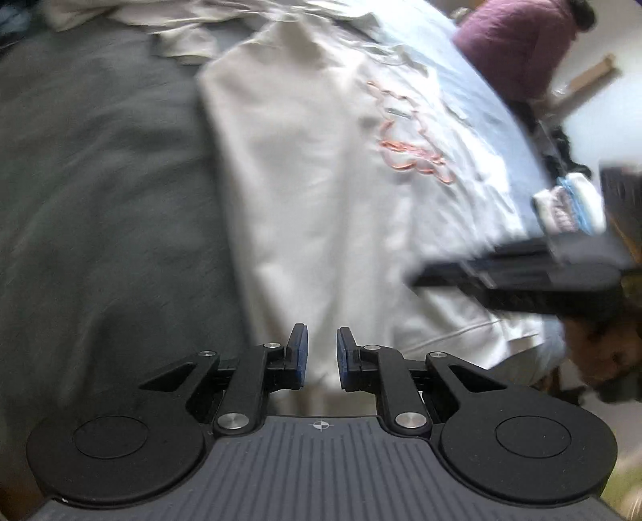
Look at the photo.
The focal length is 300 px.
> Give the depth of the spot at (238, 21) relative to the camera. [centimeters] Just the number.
27.1
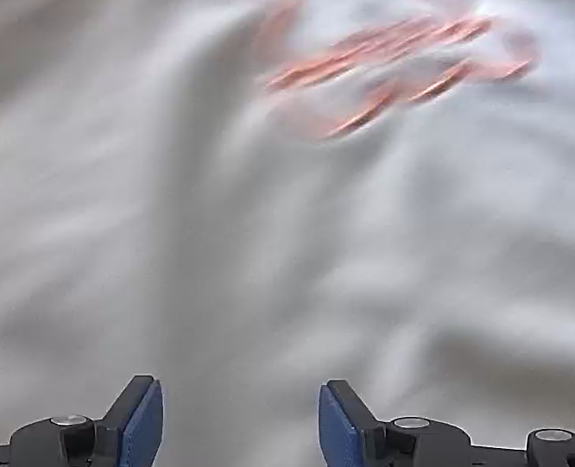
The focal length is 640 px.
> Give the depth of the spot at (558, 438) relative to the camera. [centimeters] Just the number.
9.6
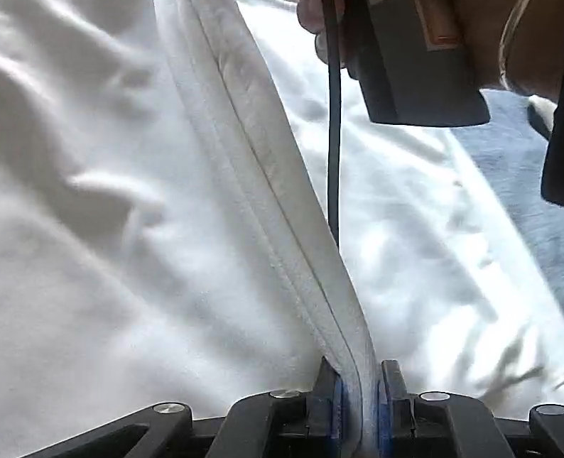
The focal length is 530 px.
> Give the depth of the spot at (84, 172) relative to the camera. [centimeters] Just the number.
25.2
